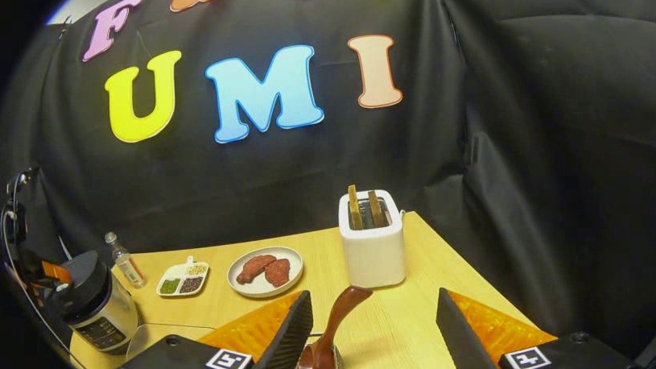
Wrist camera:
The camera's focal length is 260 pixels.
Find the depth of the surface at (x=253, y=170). 33 inches
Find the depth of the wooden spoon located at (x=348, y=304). 11 inches
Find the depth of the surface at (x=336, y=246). 28 inches
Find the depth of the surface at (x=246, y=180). 33 inches
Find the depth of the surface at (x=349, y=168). 35 inches
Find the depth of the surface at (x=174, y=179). 32 inches
